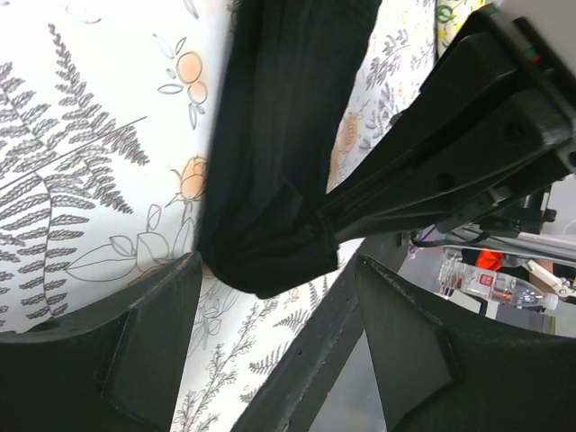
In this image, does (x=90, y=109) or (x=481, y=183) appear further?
(x=481, y=183)

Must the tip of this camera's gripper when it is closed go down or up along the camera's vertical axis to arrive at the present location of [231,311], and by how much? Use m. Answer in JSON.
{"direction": "down", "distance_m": 0.032}

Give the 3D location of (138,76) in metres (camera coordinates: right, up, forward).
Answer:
(-0.049, 0.049, 0.120)

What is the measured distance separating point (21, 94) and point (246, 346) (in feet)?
0.546

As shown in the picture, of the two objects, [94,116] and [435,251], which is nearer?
[94,116]

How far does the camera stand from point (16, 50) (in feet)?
0.300

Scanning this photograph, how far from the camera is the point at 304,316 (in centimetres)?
26.7

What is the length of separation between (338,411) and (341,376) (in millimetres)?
49

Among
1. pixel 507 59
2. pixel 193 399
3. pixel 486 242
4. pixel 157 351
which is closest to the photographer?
pixel 157 351

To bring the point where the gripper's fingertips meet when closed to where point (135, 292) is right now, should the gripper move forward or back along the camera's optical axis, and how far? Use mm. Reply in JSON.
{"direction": "back", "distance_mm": 51}

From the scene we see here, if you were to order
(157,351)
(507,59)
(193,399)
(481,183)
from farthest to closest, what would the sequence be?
1. (193,399)
2. (481,183)
3. (507,59)
4. (157,351)

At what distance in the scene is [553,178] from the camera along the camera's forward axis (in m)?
0.149

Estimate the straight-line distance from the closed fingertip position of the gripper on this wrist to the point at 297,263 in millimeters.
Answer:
12

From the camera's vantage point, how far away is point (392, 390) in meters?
0.101

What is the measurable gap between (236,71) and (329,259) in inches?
3.65

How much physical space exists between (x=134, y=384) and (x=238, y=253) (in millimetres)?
82

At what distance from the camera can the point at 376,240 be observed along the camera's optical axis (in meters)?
0.374

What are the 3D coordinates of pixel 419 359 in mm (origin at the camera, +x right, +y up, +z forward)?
(32, -32, 81)

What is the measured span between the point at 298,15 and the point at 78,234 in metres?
0.128

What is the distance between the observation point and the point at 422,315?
83 mm

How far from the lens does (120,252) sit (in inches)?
5.04

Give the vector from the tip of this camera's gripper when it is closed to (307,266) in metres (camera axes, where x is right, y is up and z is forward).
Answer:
(0.013, -0.003, 0.008)

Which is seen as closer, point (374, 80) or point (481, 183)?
point (481, 183)

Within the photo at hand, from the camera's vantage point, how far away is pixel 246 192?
0.161 meters

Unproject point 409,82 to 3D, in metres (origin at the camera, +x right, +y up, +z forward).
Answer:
(0.133, 0.141, 0.362)

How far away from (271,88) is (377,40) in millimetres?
167

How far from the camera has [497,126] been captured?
0.130m
